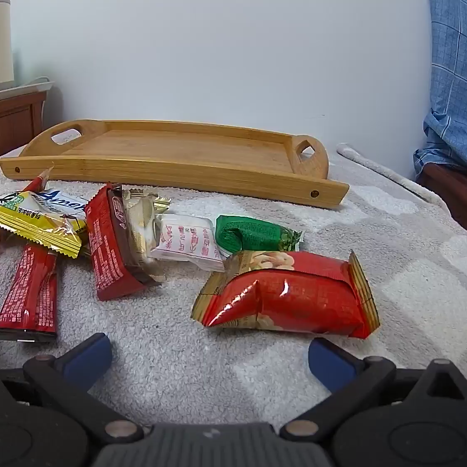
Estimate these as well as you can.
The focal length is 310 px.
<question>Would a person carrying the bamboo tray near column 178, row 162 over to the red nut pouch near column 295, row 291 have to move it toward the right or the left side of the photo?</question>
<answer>right</answer>
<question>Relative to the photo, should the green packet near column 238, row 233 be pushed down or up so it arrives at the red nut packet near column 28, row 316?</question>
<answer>down</answer>
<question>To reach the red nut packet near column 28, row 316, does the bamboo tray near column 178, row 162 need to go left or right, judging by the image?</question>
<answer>left</answer>
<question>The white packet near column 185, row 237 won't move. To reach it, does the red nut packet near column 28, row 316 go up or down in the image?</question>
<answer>up</answer>
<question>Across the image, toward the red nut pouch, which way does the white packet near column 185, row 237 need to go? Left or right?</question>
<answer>right</answer>
